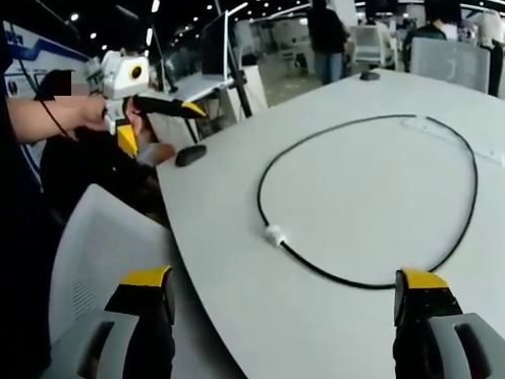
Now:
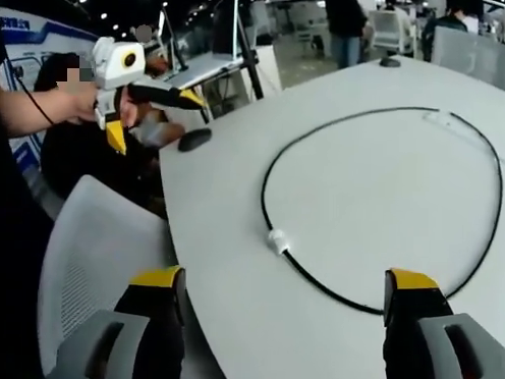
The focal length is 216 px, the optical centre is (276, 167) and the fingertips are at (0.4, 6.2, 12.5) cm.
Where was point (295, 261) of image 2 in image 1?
[292, 250]
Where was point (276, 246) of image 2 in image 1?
[274, 238]
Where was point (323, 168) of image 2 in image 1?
[311, 173]
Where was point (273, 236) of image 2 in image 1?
[270, 231]
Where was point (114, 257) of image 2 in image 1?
[123, 261]
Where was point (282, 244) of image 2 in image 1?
[279, 236]
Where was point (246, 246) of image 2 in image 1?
[246, 242]
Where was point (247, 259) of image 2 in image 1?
[248, 253]
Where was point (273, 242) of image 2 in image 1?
[270, 236]
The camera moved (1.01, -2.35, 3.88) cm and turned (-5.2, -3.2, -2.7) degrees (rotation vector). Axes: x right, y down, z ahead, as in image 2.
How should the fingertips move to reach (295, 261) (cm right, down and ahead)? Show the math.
In image 1: (292, 250)
Lens distortion: small
With the camera's turn undone = (292, 250) rotated by (5.2, 3.2, 2.7) degrees = (300, 229)
Disparity in y = 229 - 261 = -32 px
Pixels from centre = 229 - 167 = 62 px
Depth = (focal length × move down - pixels from centre × move ahead) / disparity = (216 × (-2.35) - 62 × 3.88) / (-32) = (-507.6 - 240.56) / (-32) = -748.16 / (-32) = 23.4 cm
Right of the camera ≈ 2.2 cm
Down from the camera ≈ 10.9 cm
Offset = (right, down, depth) - fingertips = (2.2, 10.9, 23.4) - (0.4, 6.2, 12.5) = (1.8, 4.7, 10.9) cm
Between the fingers? no
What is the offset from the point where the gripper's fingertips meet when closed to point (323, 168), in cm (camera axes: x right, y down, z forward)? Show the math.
In image 1: (311, 173)
Lens distortion: small
With the camera's turn undone = (311, 173) rotated by (5.2, 3.2, 2.7) degrees = (324, 155)
Disparity in y = 155 - 168 = -13 px
Pixels from centre = 155 - 167 = -12 px
Depth = (focal length × move down - pixels from centre × move ahead) / disparity = (216 × (-2.35) - (-12) × 3.88) / (-13) = (-507.6 - (-46.56)) / (-13) = -461.04 / (-13) = 35.5 cm
Right of the camera = (x - centre x) × depth / focal length = (323 - 276) × 35.5 / 216 = 7.7 cm
Down from the camera = (y - centre y) × depth / focal length = (168 - 167) × 35.5 / 216 = 0.2 cm
Offset = (right, down, depth) - fingertips = (7.7, 0.2, 35.5) - (0.4, 6.2, 12.5) = (7.3, -6.0, 23.0) cm
Between the fingers? no
